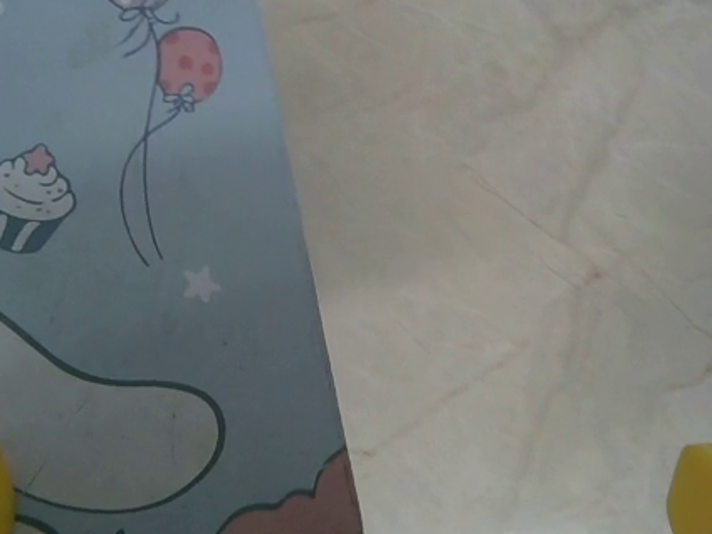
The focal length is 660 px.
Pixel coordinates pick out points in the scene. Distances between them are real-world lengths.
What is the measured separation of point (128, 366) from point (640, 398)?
18.0 cm

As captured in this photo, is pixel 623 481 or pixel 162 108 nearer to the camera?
pixel 162 108

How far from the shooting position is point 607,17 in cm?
23.3

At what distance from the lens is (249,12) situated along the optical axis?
0.111 metres

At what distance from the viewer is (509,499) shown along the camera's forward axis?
0.203 meters

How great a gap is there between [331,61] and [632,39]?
4.53 inches

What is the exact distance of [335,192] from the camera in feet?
0.638

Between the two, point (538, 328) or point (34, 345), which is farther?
point (538, 328)

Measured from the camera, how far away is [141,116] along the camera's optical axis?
0.102 metres

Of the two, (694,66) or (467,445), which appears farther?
(694,66)

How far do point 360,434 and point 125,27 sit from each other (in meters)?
0.127

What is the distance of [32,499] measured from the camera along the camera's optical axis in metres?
0.091

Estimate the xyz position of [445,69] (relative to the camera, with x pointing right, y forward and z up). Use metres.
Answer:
(0.029, 0.210, 0.064)

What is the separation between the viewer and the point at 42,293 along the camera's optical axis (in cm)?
9.5

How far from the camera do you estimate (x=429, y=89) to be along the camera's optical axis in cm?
20.7

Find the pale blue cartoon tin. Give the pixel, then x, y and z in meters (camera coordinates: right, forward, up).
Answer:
(61, 249), at (-0.044, 0.096, 0.003)

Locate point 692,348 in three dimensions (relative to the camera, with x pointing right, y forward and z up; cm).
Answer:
(11.5, 23.0, -2.8)

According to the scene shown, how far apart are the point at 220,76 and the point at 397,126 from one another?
102mm
